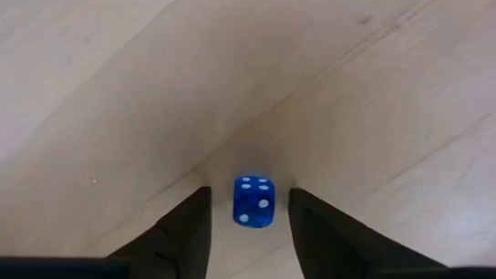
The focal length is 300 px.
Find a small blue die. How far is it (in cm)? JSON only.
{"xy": [253, 201], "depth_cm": 10.2}
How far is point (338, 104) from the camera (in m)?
0.107
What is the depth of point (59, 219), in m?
0.123
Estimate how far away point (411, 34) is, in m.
0.099
